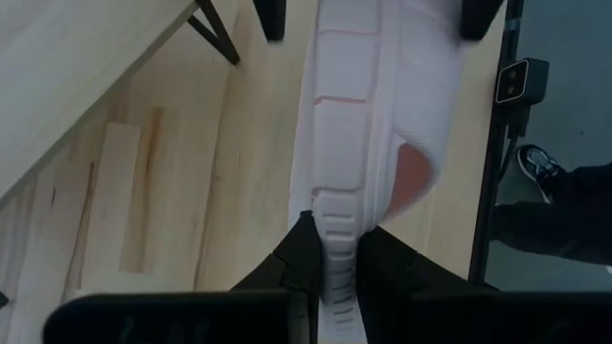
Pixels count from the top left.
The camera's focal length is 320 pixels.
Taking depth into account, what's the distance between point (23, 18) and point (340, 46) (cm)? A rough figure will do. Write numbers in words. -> twenty-eight centimetres
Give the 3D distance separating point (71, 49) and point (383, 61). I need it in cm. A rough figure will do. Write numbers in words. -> twenty-five centimetres
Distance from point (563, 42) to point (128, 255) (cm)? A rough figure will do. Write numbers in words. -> one hundred seventy-six centimetres
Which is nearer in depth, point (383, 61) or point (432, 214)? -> point (383, 61)
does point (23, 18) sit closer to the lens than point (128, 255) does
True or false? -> true
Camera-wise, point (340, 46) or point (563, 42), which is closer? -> point (340, 46)
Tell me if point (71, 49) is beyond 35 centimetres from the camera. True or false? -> false
